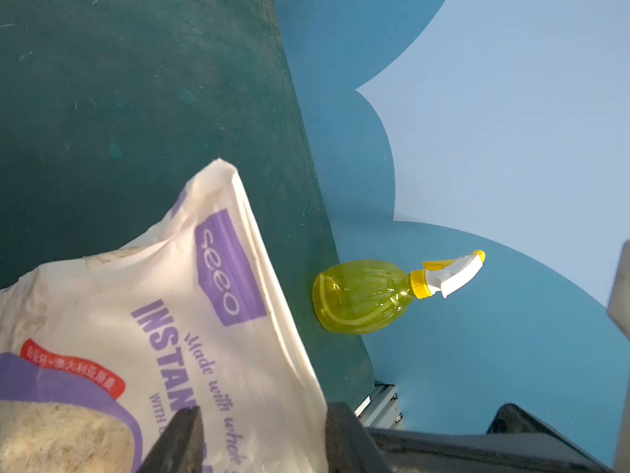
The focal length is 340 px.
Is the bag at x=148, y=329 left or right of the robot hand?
Easy: left.
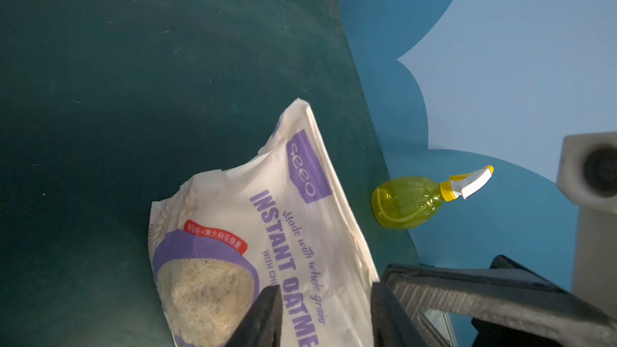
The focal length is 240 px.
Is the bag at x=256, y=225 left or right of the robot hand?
Easy: left.
